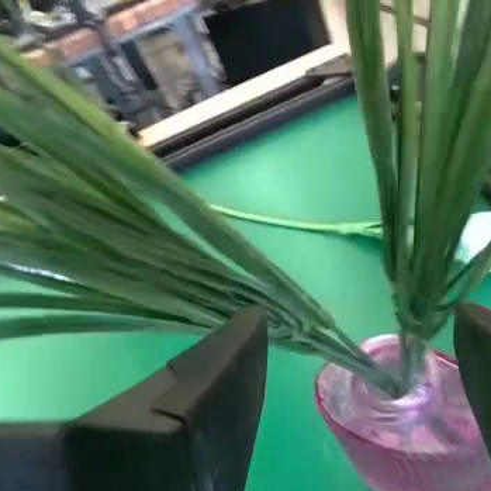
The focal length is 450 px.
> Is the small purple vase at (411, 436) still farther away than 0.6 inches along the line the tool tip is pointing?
yes
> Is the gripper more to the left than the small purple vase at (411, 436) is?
yes
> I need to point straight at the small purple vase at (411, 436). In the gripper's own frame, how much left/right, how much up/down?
right: 0.9 inches and down: 2.4 inches
